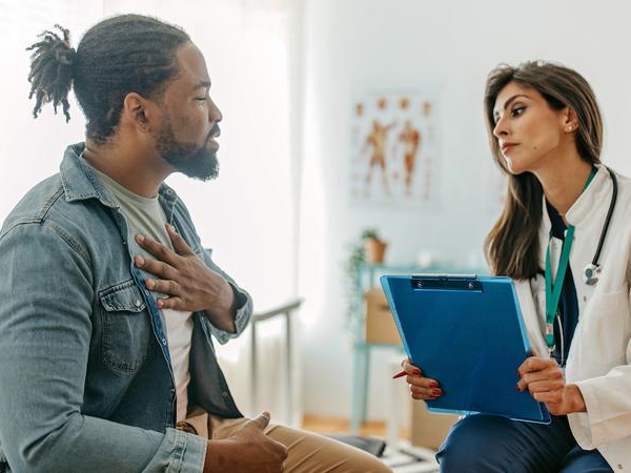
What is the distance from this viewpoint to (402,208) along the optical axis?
4485 mm

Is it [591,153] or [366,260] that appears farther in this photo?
[366,260]

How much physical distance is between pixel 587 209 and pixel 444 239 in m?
2.60

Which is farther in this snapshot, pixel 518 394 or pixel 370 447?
pixel 370 447

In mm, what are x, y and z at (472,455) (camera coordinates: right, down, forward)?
(322, 449, 1718)

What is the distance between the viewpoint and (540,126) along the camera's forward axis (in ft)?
6.18

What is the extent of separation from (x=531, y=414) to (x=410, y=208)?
2891 millimetres

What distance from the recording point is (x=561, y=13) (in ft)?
13.9

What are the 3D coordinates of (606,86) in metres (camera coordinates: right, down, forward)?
(1.45, -0.75, 4.19)

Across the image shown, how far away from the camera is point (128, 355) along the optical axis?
1.41 meters

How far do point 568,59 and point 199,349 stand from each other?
3179 mm

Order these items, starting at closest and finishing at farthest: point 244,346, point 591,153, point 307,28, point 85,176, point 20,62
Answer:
point 85,176
point 591,153
point 20,62
point 244,346
point 307,28

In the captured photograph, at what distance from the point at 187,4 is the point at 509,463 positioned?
101 inches

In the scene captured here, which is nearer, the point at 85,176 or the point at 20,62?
the point at 85,176

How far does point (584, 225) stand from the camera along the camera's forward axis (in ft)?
5.95

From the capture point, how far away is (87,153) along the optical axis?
157 centimetres

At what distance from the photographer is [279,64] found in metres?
4.20

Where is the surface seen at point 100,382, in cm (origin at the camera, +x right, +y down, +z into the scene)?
(-35, 24, 138)

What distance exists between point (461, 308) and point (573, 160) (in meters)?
0.59

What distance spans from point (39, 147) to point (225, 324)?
5.51 ft

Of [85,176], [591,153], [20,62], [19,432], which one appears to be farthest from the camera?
[20,62]

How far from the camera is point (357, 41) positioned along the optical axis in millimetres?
4530

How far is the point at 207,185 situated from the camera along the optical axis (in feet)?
12.0
